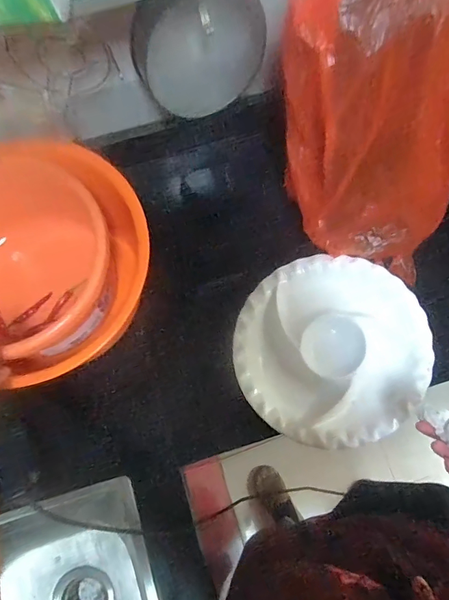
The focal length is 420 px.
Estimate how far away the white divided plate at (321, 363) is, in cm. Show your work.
Opposite edges: (232, 351), (435, 351)
True size ≈ 30.8 cm
Size in pixels = 435 - 232 = 203 px
Depth = focal length · true size / size in pixels = 420 · 30.8 / 203 = 63.7 cm
